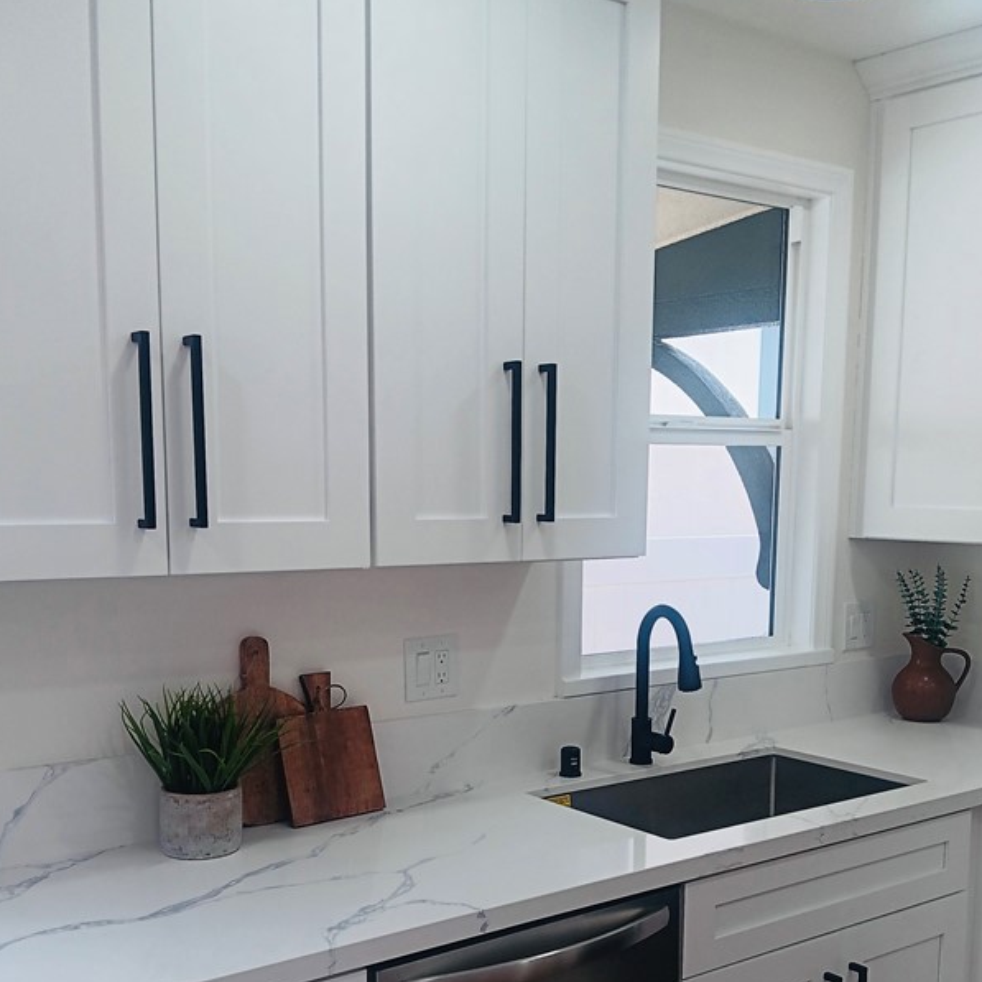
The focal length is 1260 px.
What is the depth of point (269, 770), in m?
2.278
